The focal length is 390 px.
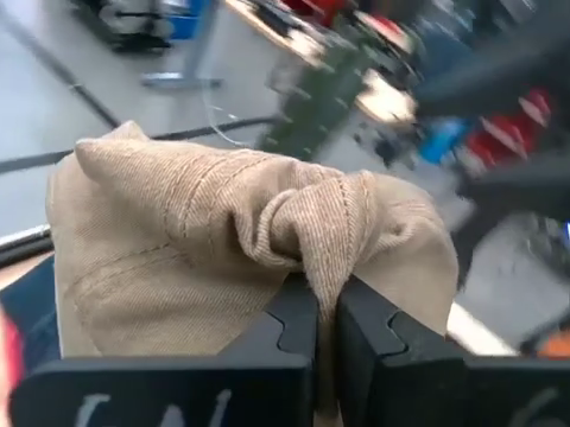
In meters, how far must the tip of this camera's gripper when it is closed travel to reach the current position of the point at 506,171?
0.080

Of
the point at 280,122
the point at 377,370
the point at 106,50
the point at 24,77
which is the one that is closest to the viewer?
the point at 377,370

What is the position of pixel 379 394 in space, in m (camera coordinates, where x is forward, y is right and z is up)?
(0.060, 0.015, -0.029)

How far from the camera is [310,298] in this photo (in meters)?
0.082

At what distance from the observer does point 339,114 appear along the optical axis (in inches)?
15.02

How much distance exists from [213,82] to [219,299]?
11.824 ft

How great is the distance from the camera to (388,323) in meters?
0.070

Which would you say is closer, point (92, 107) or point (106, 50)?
point (92, 107)

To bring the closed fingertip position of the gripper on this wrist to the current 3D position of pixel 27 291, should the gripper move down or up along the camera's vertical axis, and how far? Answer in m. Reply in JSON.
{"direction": "down", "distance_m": 0.047}

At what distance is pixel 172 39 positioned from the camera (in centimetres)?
362.2

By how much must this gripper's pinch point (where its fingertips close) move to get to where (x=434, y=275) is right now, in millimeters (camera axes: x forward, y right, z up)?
(8, 35, 1)

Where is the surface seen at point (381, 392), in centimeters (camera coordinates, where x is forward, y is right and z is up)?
(6.0, 1.5, -2.8)

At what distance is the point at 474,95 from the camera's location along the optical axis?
0.503 ft

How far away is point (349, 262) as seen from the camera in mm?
89

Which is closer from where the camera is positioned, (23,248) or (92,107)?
(23,248)

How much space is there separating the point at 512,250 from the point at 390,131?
8.057ft

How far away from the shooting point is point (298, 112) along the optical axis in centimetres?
38.5

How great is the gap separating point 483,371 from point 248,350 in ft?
0.118

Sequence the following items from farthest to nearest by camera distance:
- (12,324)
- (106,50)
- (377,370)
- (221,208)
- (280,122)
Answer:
(106,50)
(280,122)
(12,324)
(221,208)
(377,370)

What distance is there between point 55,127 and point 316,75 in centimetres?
213.1

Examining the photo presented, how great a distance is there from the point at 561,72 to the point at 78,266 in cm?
20.3

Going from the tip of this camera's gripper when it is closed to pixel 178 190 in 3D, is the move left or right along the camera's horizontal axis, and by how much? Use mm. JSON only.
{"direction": "left", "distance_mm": 39}

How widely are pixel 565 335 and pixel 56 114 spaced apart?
3.160 metres

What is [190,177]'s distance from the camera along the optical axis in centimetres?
10.4

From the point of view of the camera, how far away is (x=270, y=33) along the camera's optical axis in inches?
83.59

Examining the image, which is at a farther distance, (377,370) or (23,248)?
(23,248)

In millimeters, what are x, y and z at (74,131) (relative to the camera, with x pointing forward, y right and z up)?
(2107, -1159, 454)
